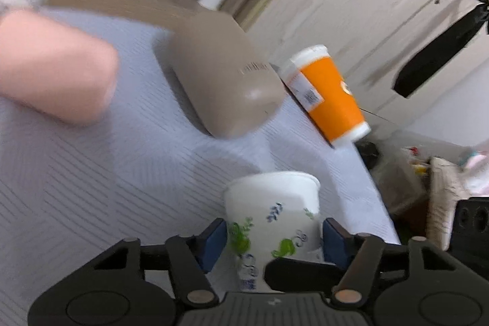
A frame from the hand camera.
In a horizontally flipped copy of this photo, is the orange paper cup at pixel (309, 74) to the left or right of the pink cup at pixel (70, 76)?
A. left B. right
A.
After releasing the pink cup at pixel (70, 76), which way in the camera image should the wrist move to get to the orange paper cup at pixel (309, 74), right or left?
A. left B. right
B.
